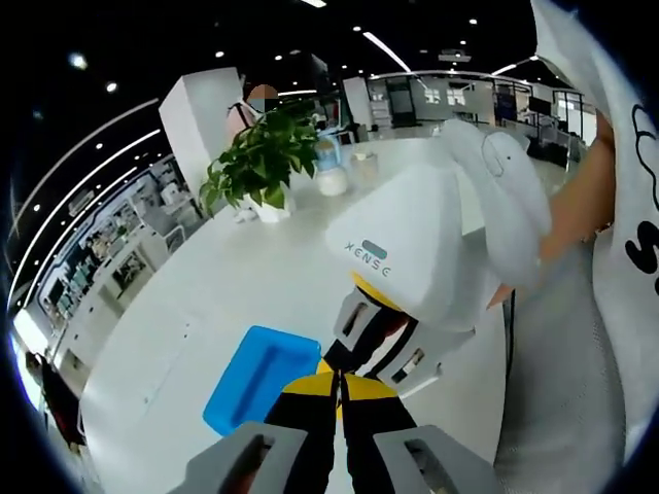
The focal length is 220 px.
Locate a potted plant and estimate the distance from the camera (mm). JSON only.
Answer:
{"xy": [263, 159], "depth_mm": 471}

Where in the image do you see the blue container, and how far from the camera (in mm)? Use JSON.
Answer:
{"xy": [258, 377], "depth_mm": 291}

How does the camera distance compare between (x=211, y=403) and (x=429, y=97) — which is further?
(x=429, y=97)

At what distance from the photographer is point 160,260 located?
1.856 metres

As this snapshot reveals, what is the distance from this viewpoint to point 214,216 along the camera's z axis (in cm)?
97.1

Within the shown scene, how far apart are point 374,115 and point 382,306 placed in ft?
17.986

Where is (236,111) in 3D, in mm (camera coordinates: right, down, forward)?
(-706, -1050, 1070)

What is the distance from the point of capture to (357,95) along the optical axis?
385.3 cm

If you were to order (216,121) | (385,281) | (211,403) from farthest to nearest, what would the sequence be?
(216,121) > (211,403) > (385,281)

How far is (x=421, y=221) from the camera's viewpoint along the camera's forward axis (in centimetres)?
6.0

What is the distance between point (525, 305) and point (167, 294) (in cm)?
92.9

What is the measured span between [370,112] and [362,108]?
0.203 metres

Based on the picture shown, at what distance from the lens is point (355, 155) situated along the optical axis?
57.4cm

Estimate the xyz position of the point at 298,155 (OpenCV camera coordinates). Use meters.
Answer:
(-0.117, -0.304, 0.536)

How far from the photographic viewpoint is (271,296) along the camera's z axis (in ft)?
1.411

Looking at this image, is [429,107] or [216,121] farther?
[429,107]

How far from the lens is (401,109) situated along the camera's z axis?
13.051 ft

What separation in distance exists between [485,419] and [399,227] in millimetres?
276

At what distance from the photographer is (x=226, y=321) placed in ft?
1.335
